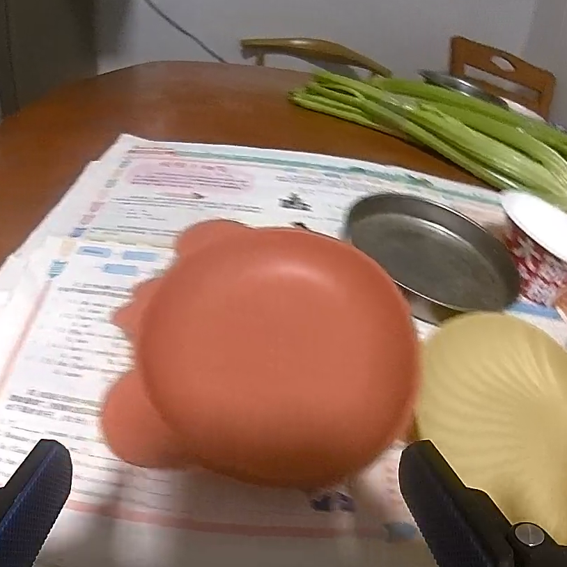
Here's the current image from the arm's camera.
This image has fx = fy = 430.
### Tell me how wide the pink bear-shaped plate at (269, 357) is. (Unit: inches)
Maybe 5.4 inches.

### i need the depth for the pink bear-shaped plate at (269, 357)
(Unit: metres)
It's about 0.213 metres away.

